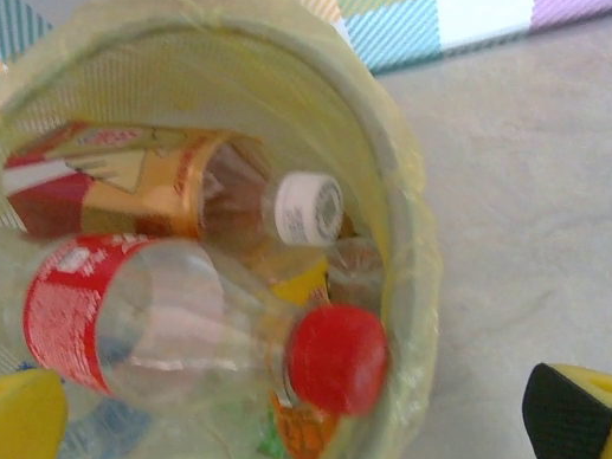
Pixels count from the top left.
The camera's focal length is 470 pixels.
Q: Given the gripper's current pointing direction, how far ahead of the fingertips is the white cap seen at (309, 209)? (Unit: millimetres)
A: 89 mm
